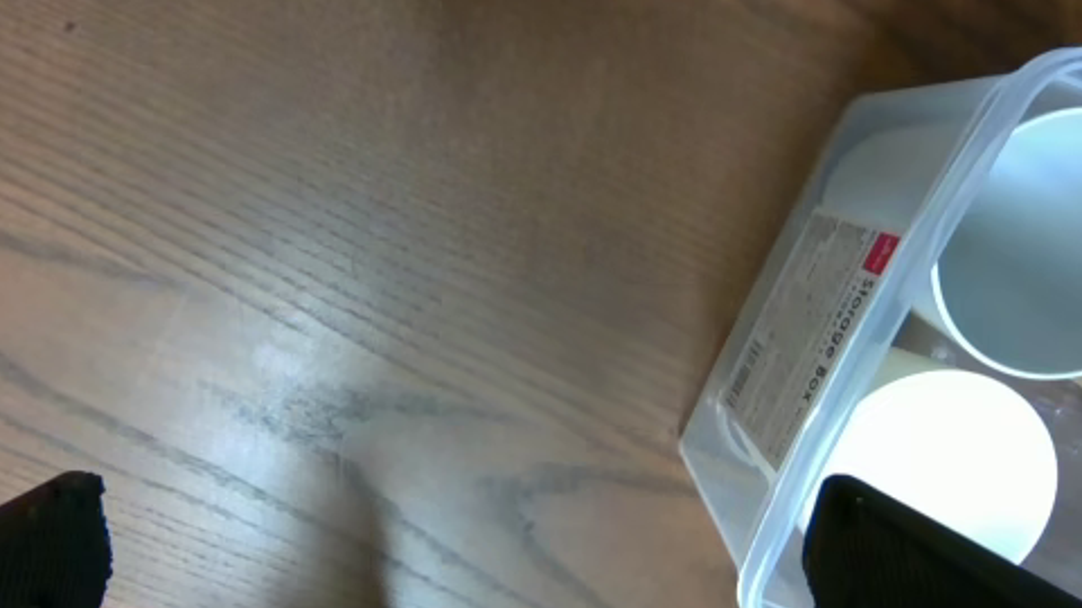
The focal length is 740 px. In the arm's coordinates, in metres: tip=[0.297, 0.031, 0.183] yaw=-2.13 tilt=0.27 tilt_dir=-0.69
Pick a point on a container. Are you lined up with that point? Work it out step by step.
Container: at (848, 278)
Where the gripper would land: (427, 248)
Gap right in the picture ≈ 0.125 m
Gap up in the picture ≈ 0.005 m (measured in the arm's xy plane; from this camera angle, the point appears below the landing spot)
Picture right, in the arm's axes = (cos(yaw), sin(yaw)) = (cos(-2.13), sin(-2.13)) = (-0.531, -0.848)
Picture up, in the arm's axes = (-sin(yaw), cos(yaw)) = (0.848, -0.531)
Move = gap right * picture right + gap up * picture up = 0.125 * (-0.531, -0.848) + 0.005 * (0.848, -0.531) = (-0.062, -0.109) m
New position = tip + move = (0.297, 0.031) + (-0.062, -0.109) = (0.235, -0.078) m
Distance to move = sqrt((-0.062)^2 + (-0.109)^2) = 0.125 m
Lined up (within 0.02 m)? 0.125 >= 0.02, so no
